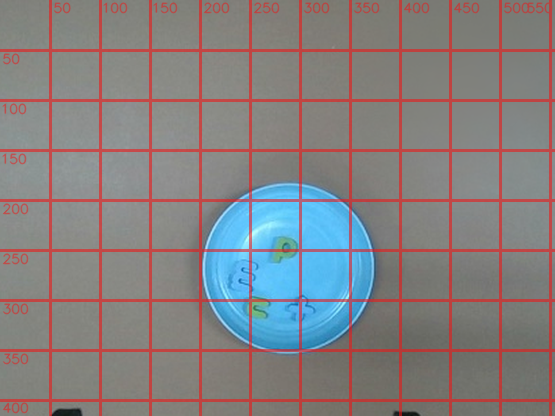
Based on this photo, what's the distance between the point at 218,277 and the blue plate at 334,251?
6 in
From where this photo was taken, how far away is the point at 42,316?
I'd estimate 24 in.
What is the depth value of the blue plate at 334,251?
It's about 25 in away.
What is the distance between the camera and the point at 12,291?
It's roughly 24 in from the lens.
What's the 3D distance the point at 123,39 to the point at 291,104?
8 in
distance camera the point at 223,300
About 24 in from the camera.
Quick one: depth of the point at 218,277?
The camera is 24 in from the point at 218,277.
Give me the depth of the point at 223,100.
25 in or so.
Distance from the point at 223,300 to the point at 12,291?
10 in or so.
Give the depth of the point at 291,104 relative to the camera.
25 in, roughly.
